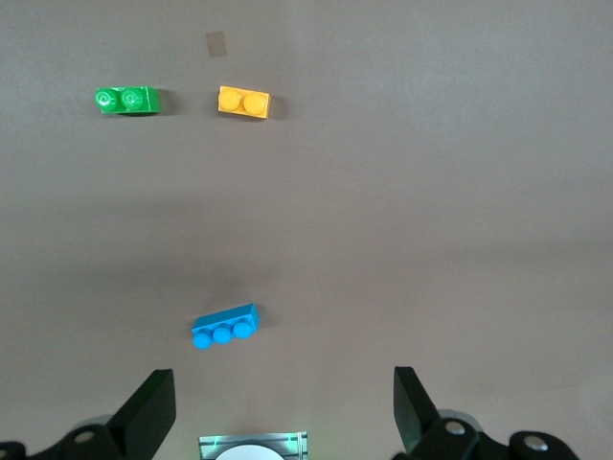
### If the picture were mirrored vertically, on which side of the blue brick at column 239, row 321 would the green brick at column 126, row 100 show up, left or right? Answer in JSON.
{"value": "left"}

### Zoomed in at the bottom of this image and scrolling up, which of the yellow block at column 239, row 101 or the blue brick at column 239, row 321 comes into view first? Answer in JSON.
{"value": "the blue brick"}

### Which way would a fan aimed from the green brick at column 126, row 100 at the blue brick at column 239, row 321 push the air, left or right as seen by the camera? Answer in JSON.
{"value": "right"}

